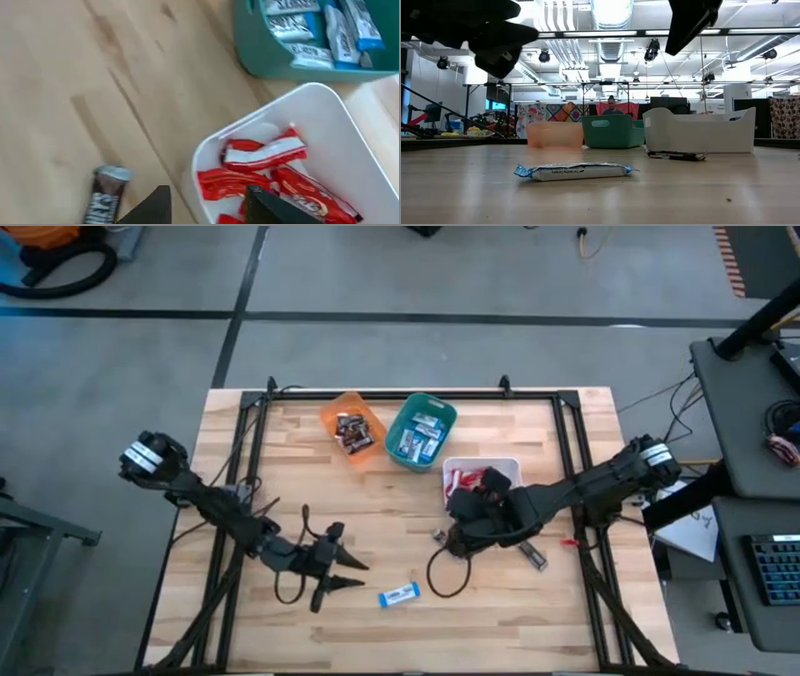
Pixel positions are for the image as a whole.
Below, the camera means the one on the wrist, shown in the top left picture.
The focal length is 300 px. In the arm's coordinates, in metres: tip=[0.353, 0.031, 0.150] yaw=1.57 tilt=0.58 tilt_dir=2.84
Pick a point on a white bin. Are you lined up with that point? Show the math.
White bin: at (373, 180)
Spot straight below the gripper: (164, 205)
Error right in the picture ≈ 0.163 m
Error up in the picture ≈ 0.020 m
Picture right, in the arm's axes = (cos(yaw), sin(yaw)) = (cos(1.57), sin(1.57)) = (0.001, 1.000)
Picture up, in the arm's axes = (-sin(yaw), cos(yaw)) = (-1.000, 0.001)
Move = error right · picture right + error up · picture up = 0.163 · (0.001, 1.000) + 0.020 · (-1.000, 0.001) = (-0.020, 0.163) m
New position = tip + move = (0.353, 0.031) + (-0.020, 0.163) = (0.333, 0.194) m
Distance to move = √((-0.020)² + 0.163²) = 0.164 m
Lined up (within 0.02 m)? 0.164 ≥ 0.02, so no
